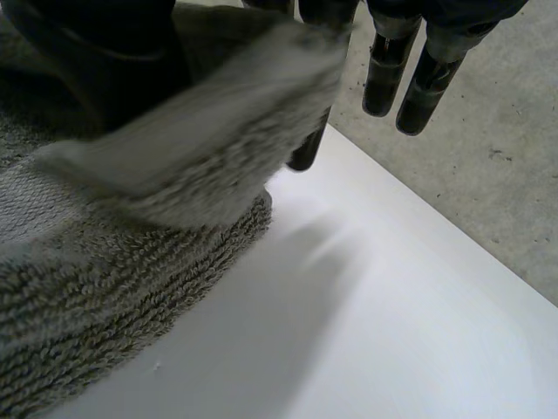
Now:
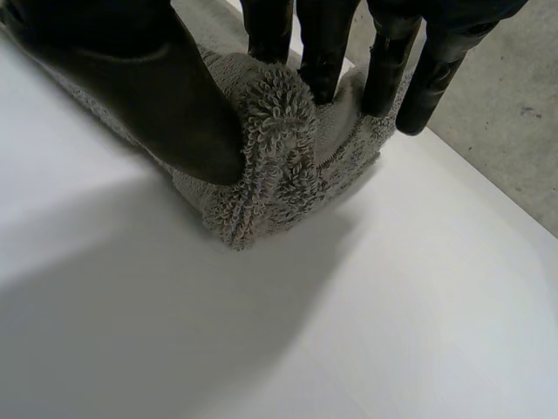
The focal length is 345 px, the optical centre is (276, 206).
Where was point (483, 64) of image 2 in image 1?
[443, 103]
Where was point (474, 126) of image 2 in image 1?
[440, 170]
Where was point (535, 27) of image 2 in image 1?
[494, 64]
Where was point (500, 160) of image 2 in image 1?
[472, 208]
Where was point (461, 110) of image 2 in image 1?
[425, 153]
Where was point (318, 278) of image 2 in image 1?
[210, 398]
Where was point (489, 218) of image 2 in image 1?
[463, 280]
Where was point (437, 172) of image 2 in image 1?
[398, 226]
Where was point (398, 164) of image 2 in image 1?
[348, 220]
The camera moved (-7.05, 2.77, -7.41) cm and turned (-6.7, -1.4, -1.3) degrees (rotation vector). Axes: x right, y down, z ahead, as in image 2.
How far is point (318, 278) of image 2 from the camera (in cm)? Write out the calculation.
In image 1: (210, 398)
Lens distortion: small
Corrected for the turn = (210, 398) rotated by (6.7, 1.4, 1.3) degrees = (218, 346)
Shift in x = 218 - 318 = -100 px
Pixels from centre = 218 - 276 = -58 px
Depth = (focal length · move right - pixels from centre · move ahead) / shift = (345 · (-7.05) - (-58) · (-7.41)) / (-100) = (-2432.25 - 429.78) / (-100) = -2862.03 / (-100) = 28.6 cm
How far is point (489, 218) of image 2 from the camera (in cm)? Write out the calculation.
In image 1: (463, 280)
Lens distortion: small
Corrected for the turn = (463, 280) rotated by (6.7, 1.4, 1.3) degrees = (469, 244)
Shift in y = 244 - 218 = 26 px
Pixels from centre = 244 - 206 = 38 px
Depth = (focal length · move down - pixels from centre · move ahead) / shift = (345 · 2.77 - 38 · (-7.41)) / 26 = (955.65 - (-281.58)) / 26 = 1237.23 / 26 = 47.6 cm
